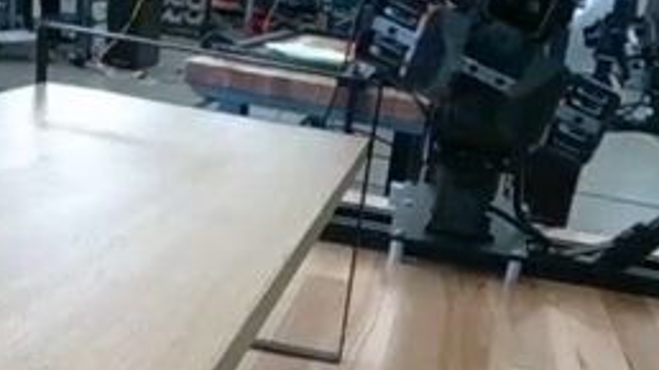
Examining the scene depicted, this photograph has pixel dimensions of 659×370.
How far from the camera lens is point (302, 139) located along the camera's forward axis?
477mm

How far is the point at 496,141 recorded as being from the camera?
0.725m

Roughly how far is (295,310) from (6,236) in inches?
14.07

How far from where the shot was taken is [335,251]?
75.4 cm

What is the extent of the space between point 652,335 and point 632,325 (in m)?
0.023

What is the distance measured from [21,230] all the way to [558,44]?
17.37 inches

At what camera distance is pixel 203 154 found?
0.409 meters

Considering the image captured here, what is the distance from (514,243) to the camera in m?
0.752

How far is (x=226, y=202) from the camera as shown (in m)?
0.338

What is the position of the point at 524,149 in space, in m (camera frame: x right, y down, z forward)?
(0.175, -0.032, 0.731)

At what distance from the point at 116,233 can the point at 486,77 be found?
393 mm

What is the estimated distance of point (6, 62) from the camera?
16.475ft

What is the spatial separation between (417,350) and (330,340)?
0.060 meters

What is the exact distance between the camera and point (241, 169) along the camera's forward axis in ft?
1.288

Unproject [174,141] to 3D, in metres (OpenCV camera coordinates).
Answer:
(-0.074, -0.020, 0.429)

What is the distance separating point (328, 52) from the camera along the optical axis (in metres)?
2.195

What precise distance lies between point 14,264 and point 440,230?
1.803 ft

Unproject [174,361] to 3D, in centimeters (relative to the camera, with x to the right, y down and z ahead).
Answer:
(-3.6, 4.2, 20.1)
